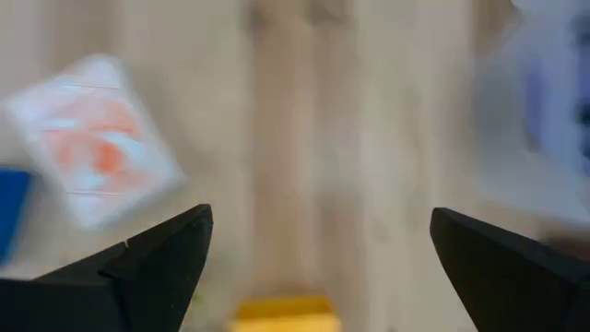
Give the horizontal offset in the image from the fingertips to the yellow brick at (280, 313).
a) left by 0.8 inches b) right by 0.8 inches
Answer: a) left by 0.8 inches
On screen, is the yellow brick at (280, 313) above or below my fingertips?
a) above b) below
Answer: b) below
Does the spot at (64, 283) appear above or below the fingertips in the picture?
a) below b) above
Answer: a) below
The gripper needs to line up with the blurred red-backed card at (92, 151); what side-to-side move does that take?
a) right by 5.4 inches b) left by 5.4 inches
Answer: b) left by 5.4 inches
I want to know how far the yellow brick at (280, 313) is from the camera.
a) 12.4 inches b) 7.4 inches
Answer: b) 7.4 inches
